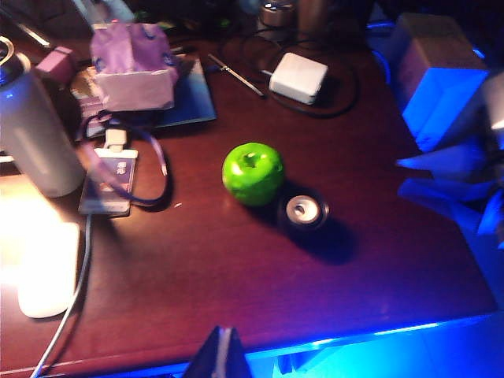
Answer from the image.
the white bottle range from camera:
37.8 centimetres
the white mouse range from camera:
40.8 centimetres
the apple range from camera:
44.2 centimetres
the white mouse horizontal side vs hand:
left
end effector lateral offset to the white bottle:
23.1 centimetres left
